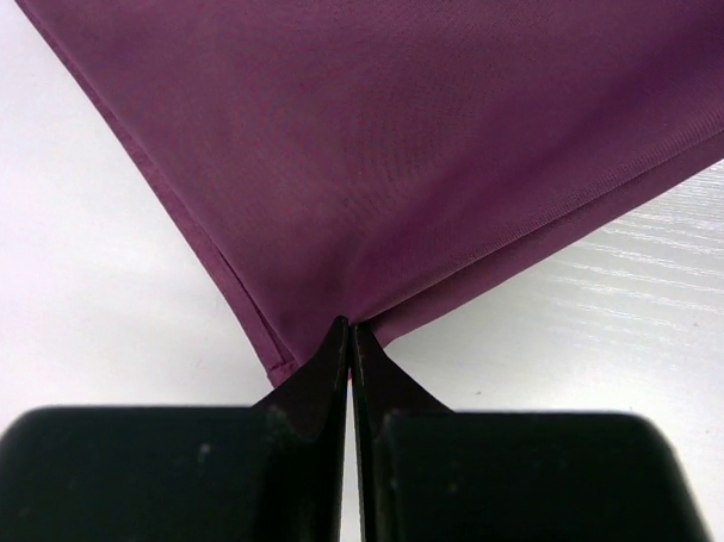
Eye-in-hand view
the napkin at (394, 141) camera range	6 inches.
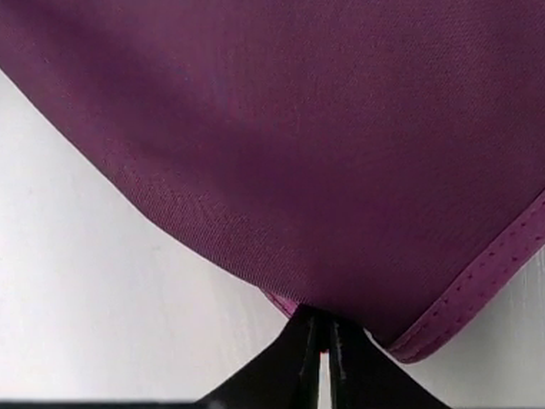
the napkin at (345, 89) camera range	5 inches.
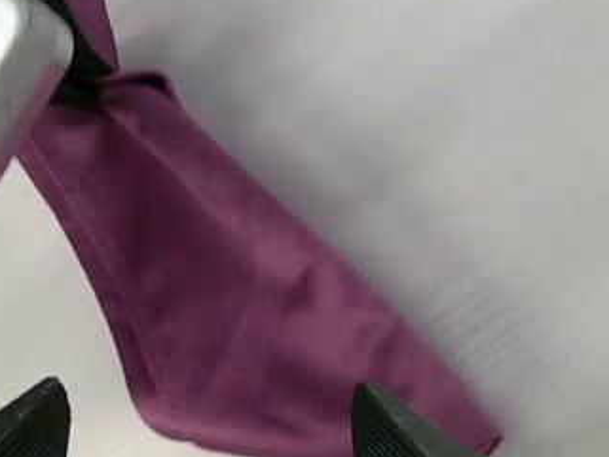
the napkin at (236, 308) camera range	11 inches.
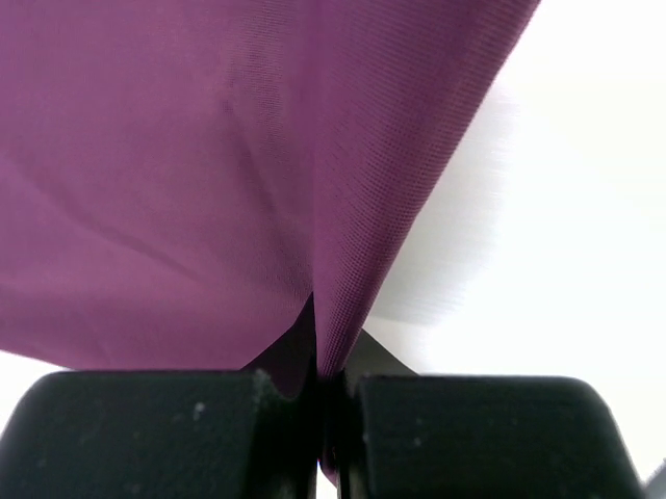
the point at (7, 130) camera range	6 inches.
